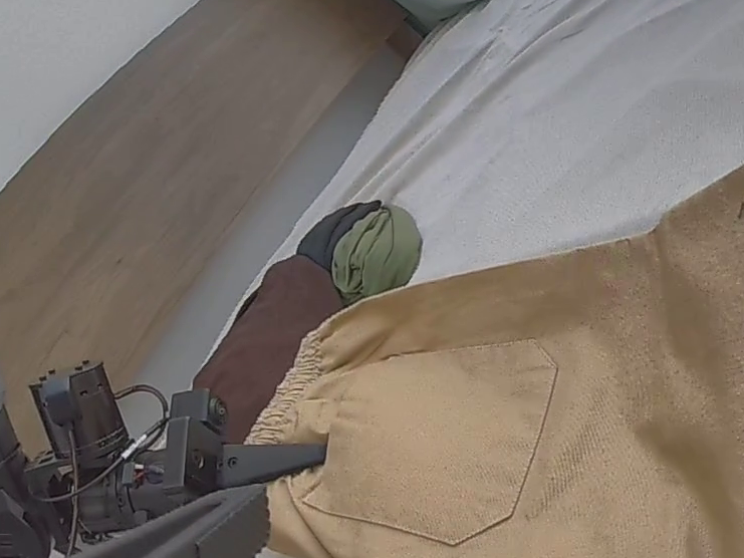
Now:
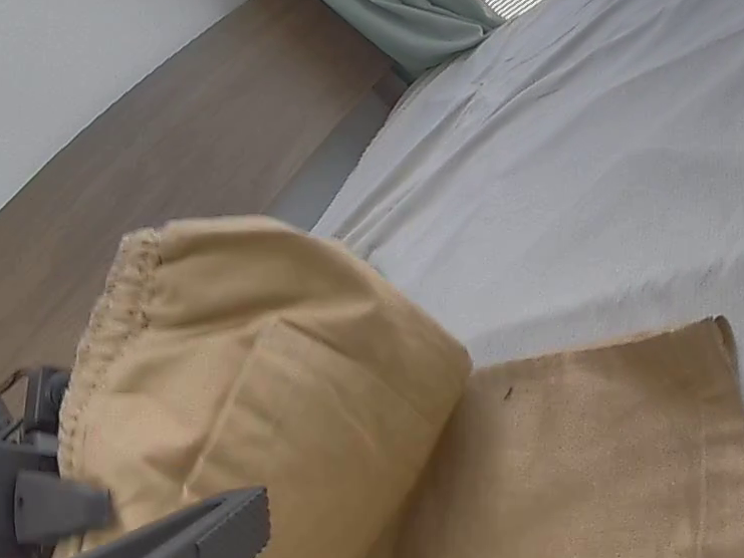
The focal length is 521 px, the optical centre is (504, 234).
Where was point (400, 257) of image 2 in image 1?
[426, 196]
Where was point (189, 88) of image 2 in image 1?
[205, 44]
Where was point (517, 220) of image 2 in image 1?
[545, 154]
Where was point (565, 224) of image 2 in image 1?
[595, 154]
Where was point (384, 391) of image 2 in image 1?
moved
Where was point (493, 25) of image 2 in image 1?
out of view
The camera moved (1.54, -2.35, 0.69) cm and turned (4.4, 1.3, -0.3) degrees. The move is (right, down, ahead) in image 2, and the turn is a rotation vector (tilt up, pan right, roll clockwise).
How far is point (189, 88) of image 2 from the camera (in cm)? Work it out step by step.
In image 1: (205, 44)
Lens distortion: too large to triangulate
Estimated depth ≈ 102.7 cm
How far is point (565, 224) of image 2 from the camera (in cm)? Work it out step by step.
In image 1: (595, 154)
Lens distortion: small
With the camera's turn undone = (595, 154) rotated by (-4.4, -1.3, 0.3) degrees = (582, 195)
Disparity in y = 195 - 224 = -29 px
Pixels from centre = 195 - 234 = -39 px
Depth = (focal length * move down - pixels from centre * move ahead) / disparity = (521 * (-2.35) - (-39) * 0.69) / (-29) = (-1224.35 - (-26.91)) / (-29) = -1197.44 / (-29) = 41.3 cm
